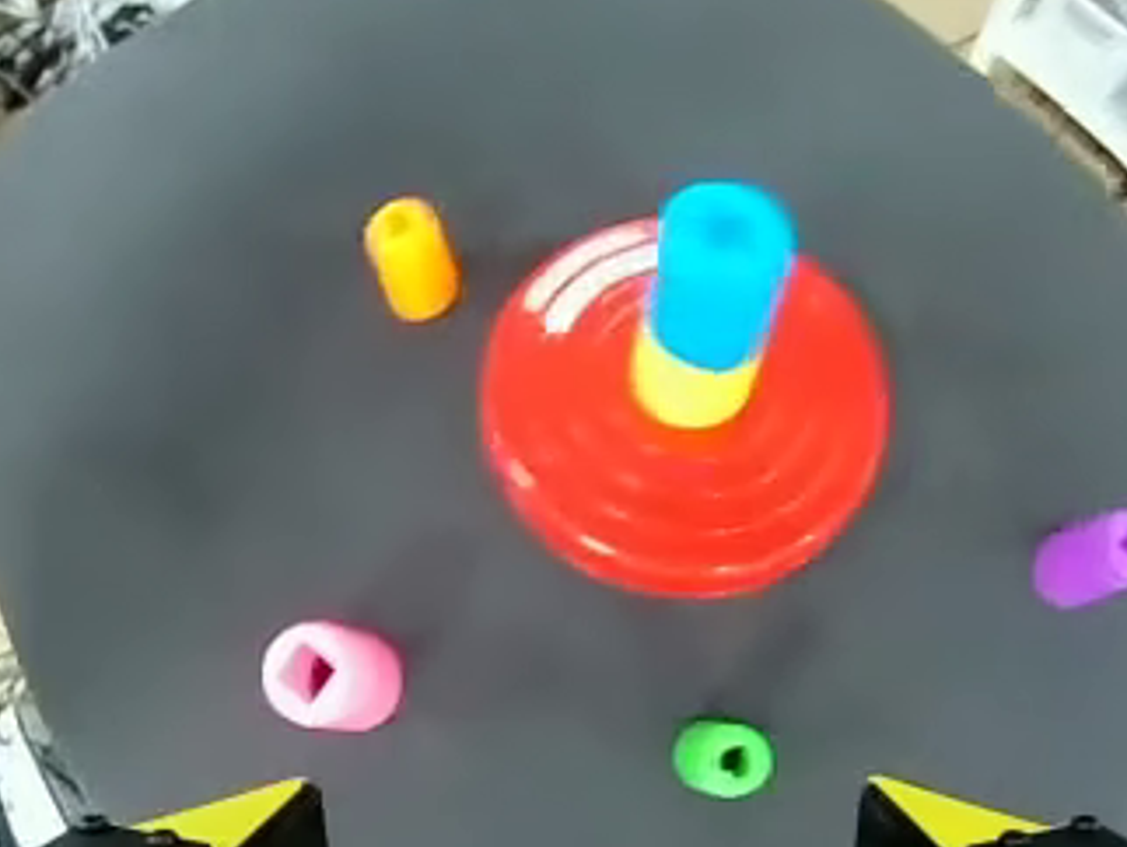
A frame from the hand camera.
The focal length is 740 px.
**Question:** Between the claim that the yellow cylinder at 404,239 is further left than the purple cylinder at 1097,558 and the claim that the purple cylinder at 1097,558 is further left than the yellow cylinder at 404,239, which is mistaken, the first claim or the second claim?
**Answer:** The second claim

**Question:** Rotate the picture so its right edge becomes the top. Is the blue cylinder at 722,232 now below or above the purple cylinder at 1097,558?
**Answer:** Below

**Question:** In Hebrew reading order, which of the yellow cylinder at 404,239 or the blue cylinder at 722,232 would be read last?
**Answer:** The yellow cylinder

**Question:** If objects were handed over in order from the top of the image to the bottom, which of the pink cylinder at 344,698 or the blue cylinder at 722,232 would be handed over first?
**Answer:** The blue cylinder

